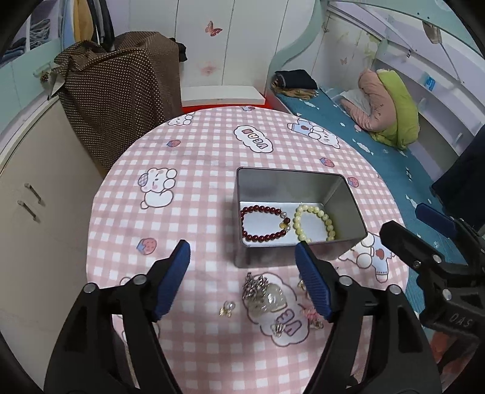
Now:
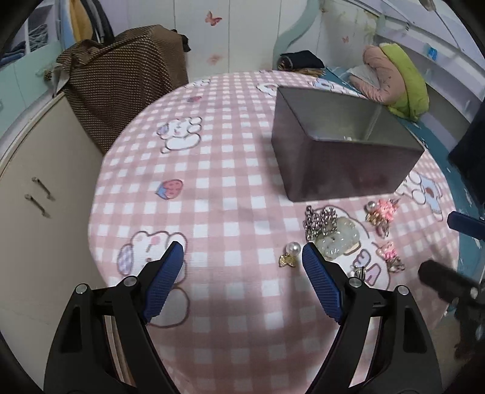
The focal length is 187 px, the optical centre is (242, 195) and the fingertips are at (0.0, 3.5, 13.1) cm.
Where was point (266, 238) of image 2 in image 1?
[212, 294]
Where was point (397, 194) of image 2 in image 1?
[339, 260]
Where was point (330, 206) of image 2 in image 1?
[268, 273]
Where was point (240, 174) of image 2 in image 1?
[200, 240]
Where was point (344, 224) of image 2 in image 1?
[274, 290]
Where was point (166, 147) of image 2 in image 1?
[145, 201]
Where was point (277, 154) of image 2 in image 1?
[233, 222]
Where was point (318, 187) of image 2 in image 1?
[261, 257]
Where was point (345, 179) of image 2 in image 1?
[287, 251]
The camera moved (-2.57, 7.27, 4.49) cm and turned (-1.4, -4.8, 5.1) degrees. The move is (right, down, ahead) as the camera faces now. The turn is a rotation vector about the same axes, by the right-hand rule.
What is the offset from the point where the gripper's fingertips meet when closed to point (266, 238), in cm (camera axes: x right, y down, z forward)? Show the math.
Same point in image 1: (212, 294)
Lens distortion: too large to triangulate
Depth ≈ 14.0 cm
Right of the camera = (x - centre x) × depth / focal length = (266 - 242) × 14.0 / 187 = 1.8 cm
Down from the camera = (y - centre y) × depth / focal length = (238 - 195) × 14.0 / 187 = 3.2 cm
From the fingertips = (right, down, depth) - fingertips = (1.8, 3.2, 14.0) - (0.0, 3.5, 13.1) = (1.8, -0.3, 0.9) cm
If I closed now, would that point be between the fingertips? maybe
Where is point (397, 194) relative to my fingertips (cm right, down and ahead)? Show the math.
Same point in image 1: (339, 260)
Lens distortion: too large to triangulate
Depth ≈ 16.6 cm
Right of the camera ≈ 18.5 cm
Down from the camera ≈ -0.1 cm
From the fingertips = (right, down, depth) - fingertips = (18.5, -0.1, 16.6) - (0.0, 3.5, 13.1) = (18.5, -3.6, 3.5) cm
If I closed now, would that point be between the fingertips? no
